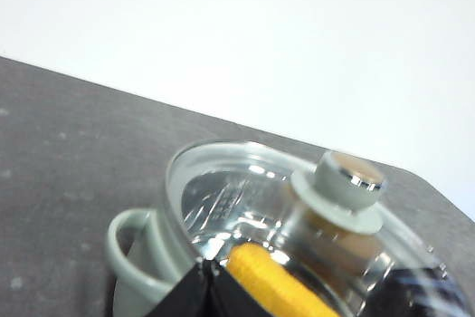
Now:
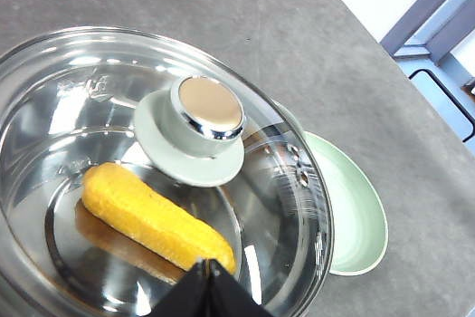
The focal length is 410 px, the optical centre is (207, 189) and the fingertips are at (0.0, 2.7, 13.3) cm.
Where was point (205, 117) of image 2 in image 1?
[353, 172]
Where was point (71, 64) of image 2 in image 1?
[243, 168]
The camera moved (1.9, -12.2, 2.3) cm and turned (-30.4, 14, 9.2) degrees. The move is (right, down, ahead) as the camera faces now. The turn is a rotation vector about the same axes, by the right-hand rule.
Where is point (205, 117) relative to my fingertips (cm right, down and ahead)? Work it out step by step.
In image 1: (353, 172)
Lens distortion: small
Corrected for the turn = (353, 172) rotated by (30.4, -14, -9.2) degrees = (238, -86)
Parallax in y = -86 - 117 = -203 px
Pixels from centre = -86 - 189 = -275 px
Depth = (focal length * move down - pixels from centre * move ahead) / parallax = (410 * (-12.2) - (-275) * 2.3) / (-203) = (-5002 - (-632.5)) / (-203) = -4369.5 / (-203) = 21.5 cm
Right of the camera = (x - centre x) * depth / focal length = (205 - 207) * 21.5 / 410 = -0.1 cm
Down from the camera = (y - centre y) * depth / focal length = (117 - 189) * 21.5 / 410 = -3.8 cm
Offset = (right, down, depth) - fingertips = (-0.1, -3.8, 21.5) - (0.0, 2.7, 13.3) = (-0.1, -6.5, 8.2) cm
Is that point where the fingertips would close? no
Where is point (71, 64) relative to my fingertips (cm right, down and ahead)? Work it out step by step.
In image 1: (243, 168)
Lens distortion: small
Corrected for the turn = (243, 168) rotated by (30.4, -14, -9.2) degrees = (112, -81)
Parallax in y = -81 - 64 = -145 px
Pixels from centre = -81 - 189 = -270 px
Depth = (focal length * move down - pixels from centre * move ahead) / parallax = (410 * (-12.2) - (-270) * 2.3) / (-145) = (-5002 - (-621)) / (-145) = -4381 / (-145) = 30.2 cm
Right of the camera = (x - centre x) * depth / focal length = (71 - 207) * 30.2 / 410 = -10.0 cm
Down from the camera = (y - centre y) * depth / focal length = (64 - 189) * 30.2 / 410 = -9.2 cm
Offset = (right, down, depth) - fingertips = (-10.0, -9.2, 30.2) - (0.0, 2.7, 13.3) = (-10.0, -11.9, 16.9) cm
Is that point where the fingertips would close? no
